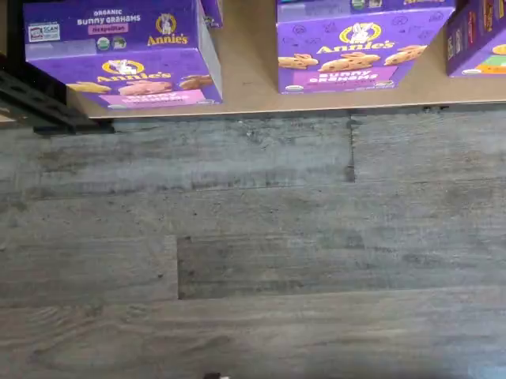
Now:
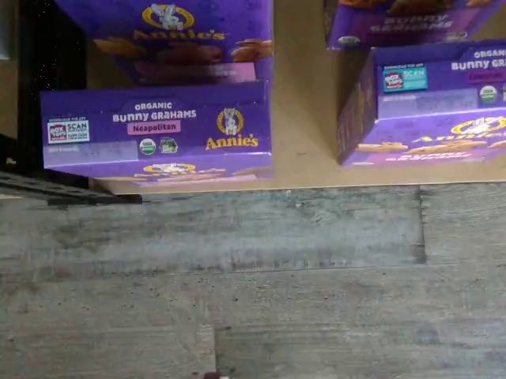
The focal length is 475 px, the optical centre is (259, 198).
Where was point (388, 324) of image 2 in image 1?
[322, 232]
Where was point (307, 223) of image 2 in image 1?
[256, 149]
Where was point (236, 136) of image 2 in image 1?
[170, 35]
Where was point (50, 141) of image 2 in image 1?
[30, 40]
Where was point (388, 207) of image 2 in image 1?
[324, 135]
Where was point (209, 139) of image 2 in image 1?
[150, 37]
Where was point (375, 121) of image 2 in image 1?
[276, 25]
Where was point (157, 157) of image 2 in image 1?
[111, 52]
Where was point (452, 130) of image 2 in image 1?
[341, 38]
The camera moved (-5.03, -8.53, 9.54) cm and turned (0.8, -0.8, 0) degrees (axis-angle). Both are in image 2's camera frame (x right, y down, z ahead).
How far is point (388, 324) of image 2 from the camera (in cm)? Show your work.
In image 1: (322, 232)
Lens distortion: small
Corrected for the turn = (322, 232) rotated by (-0.8, 0.8, 0) degrees = (329, 239)
Shift in y = 239 - 324 = -85 px
Pixels from centre = 239 - 198 = 41 px
Depth = (focal length × move down - pixels from centre × move ahead) / shift = (475 × (-8.53) - 41 × 9.54) / (-85) = (-4051.75 - 391.14) / (-85) = -4442.89 / (-85) = 52.3 cm
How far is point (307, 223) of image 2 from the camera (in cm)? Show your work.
In image 1: (256, 149)
Lens distortion: small
Corrected for the turn = (256, 149) rotated by (-0.8, 0.8, 0) degrees = (263, 156)
Shift in y = 156 - 223 = -67 px
Pixels from centre = 156 - 198 = -42 px
Depth = (focal length × move down - pixels from centre × move ahead) / shift = (475 × (-8.53) - (-42) × 9.54) / (-67) = (-4051.75 - (-400.68)) / (-67) = -3651.07 / (-67) = 54.5 cm
